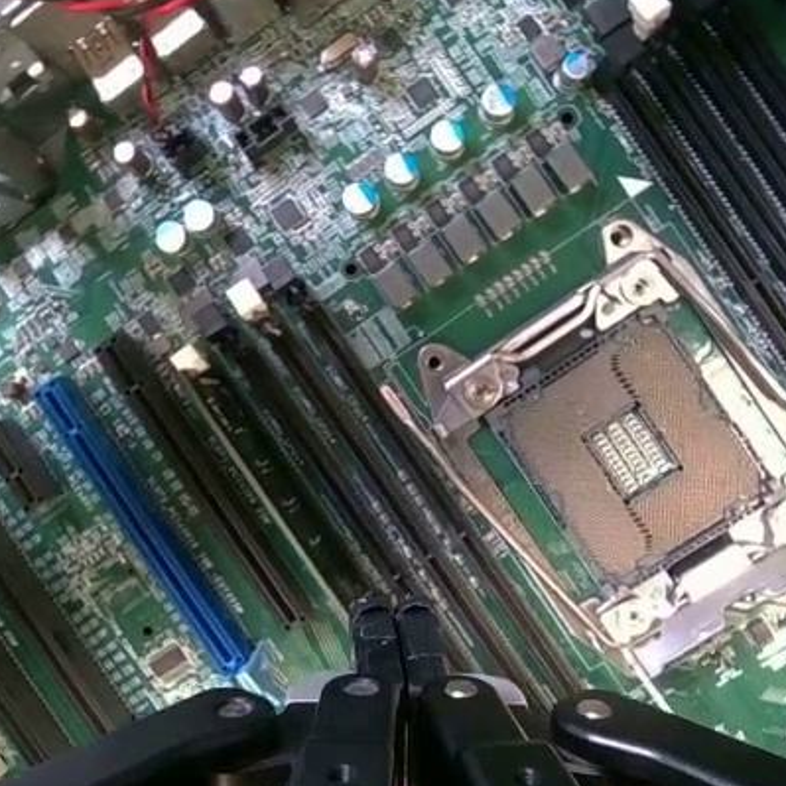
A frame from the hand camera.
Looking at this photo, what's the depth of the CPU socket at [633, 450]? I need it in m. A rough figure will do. about 0.20m
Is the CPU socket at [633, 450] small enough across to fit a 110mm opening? yes
